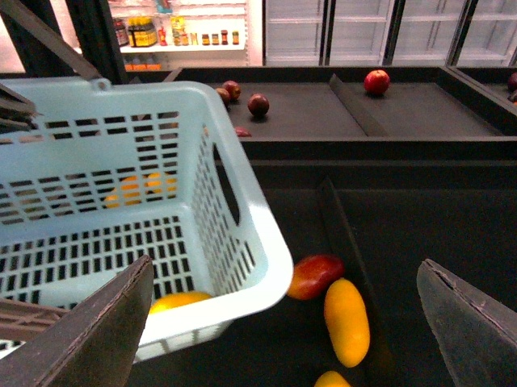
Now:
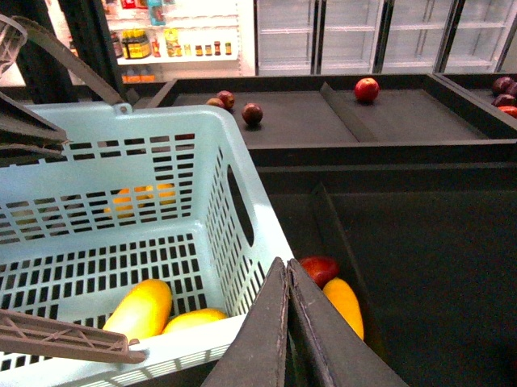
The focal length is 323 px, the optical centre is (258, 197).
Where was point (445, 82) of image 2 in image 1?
[459, 76]
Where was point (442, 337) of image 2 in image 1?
hidden
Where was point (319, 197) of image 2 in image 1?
[325, 193]
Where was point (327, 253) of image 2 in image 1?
[333, 251]
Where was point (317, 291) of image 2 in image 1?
on the gripper
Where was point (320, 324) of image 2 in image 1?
on the gripper
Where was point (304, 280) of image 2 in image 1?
on the gripper
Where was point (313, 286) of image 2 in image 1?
on the gripper
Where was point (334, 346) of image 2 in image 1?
on the gripper
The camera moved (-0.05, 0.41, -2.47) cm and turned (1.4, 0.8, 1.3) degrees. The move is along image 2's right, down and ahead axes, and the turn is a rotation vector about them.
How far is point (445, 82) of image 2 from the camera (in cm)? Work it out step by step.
In image 1: (459, 76)
Lens distortion: small
Without the rotation = (459, 76) rotated by (-1.4, -0.8, -1.3) degrees = (448, 82)
Disparity in x = 448 - 445 = 3 px, too small to triangulate
Depth ~ 129.6 cm
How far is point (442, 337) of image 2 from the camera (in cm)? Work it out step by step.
In image 1: hidden, so can't triangulate
Depth ~ 49.5 cm
